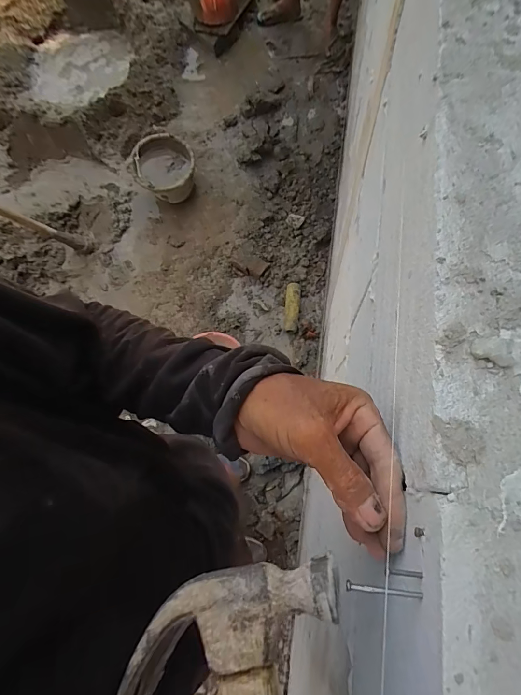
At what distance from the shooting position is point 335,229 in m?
1.604

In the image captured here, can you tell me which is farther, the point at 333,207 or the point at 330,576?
the point at 333,207

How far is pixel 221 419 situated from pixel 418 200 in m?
0.319

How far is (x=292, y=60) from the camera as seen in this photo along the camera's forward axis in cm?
216.7

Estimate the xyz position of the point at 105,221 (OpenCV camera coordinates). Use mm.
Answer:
(-723, -606, 1855)

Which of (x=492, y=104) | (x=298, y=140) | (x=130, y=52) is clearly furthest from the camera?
(x=130, y=52)

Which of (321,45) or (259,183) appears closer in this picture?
(259,183)

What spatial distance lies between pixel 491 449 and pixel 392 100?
20.44 inches

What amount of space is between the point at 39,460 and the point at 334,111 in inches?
88.70

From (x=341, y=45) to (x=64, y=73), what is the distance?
61.83 inches

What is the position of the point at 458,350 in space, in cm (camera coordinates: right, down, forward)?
(11.3, 0.1, 19.8)

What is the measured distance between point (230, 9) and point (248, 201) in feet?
3.817

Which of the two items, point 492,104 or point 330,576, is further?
point 492,104

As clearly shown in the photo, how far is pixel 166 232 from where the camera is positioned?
70.25 inches

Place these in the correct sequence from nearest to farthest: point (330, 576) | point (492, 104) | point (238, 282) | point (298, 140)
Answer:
point (330, 576) → point (492, 104) → point (238, 282) → point (298, 140)

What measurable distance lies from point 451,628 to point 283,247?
5.630 feet

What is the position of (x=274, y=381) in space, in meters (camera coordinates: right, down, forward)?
(0.011, 0.023, 0.254)

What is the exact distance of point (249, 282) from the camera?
1711mm

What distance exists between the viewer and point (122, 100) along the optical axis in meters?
1.926

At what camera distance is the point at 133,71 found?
2.047m

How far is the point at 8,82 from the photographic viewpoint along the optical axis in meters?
1.943

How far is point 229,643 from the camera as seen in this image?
183 millimetres

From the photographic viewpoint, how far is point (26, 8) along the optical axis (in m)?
2.069
